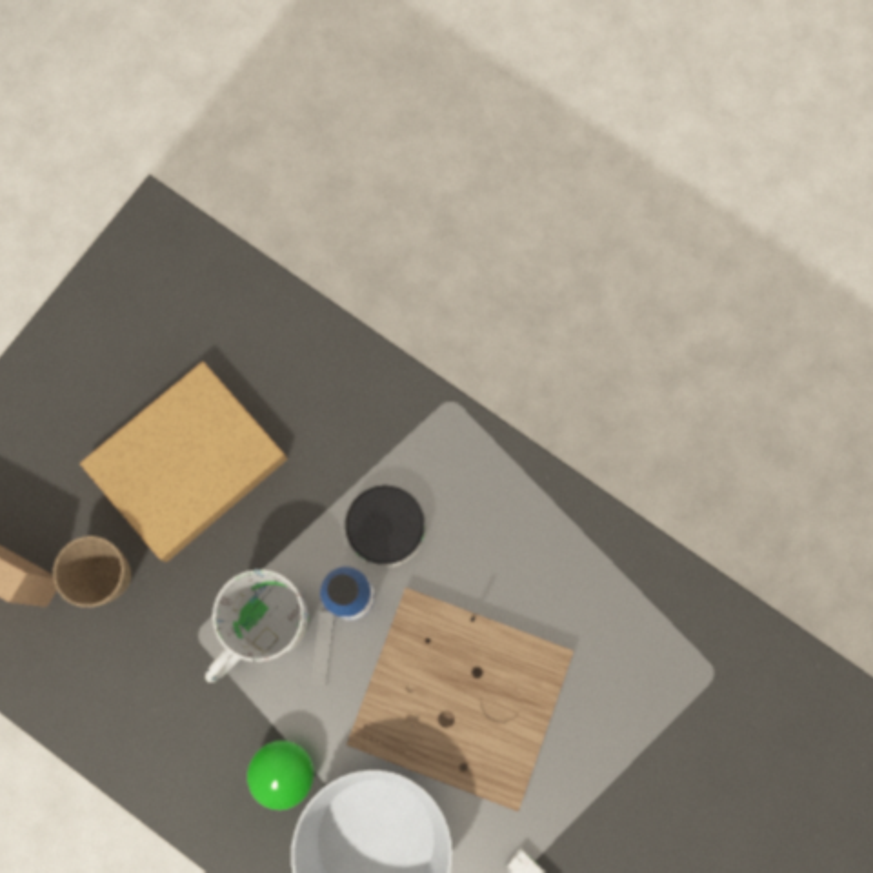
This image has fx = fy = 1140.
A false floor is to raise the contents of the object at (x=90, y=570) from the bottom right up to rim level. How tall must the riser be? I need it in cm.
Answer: 7.5 centimetres.
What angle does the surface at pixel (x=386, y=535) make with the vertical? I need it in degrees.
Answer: 90°.
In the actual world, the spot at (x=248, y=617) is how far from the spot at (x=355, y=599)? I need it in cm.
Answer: 16.5 centimetres.
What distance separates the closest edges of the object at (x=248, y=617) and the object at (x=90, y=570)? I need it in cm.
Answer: 10.3 centimetres.
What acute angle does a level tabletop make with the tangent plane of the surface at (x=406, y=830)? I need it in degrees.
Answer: 0°.
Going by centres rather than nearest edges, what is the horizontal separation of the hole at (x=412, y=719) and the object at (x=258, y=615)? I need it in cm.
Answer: 18.2 centimetres.
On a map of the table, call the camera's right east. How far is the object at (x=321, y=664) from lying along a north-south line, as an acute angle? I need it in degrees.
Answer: 5°.
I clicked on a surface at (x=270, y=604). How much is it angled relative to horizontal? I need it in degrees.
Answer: 0°.
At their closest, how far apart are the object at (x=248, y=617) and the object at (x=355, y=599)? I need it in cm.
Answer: 1.8 centimetres.
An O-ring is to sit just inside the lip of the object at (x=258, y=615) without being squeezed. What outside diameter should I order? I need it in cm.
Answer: 8.4 centimetres.
